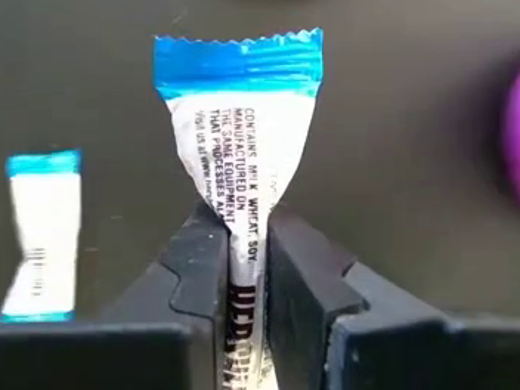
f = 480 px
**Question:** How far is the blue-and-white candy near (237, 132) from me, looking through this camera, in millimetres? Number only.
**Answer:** 88

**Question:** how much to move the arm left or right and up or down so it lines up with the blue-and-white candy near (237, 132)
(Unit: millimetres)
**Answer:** left 4 and up 26

